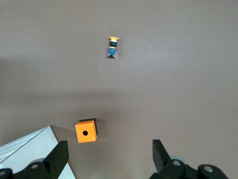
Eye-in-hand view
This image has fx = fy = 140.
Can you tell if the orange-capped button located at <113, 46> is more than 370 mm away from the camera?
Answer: Yes.
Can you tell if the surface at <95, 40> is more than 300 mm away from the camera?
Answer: Yes.
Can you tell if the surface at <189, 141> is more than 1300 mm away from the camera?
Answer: No.
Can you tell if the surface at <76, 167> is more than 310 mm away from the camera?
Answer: Yes.
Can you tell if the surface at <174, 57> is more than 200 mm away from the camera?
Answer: Yes.
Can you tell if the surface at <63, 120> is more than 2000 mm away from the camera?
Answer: No.
